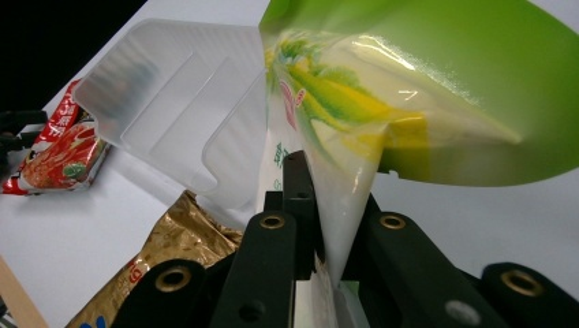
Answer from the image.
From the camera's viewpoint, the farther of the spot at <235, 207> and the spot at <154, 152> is the spot at <154, 152>.
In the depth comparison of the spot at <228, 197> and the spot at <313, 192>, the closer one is the spot at <313, 192>.
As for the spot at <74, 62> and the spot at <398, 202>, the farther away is the spot at <74, 62>.
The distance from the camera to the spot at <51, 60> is 749 millimetres.
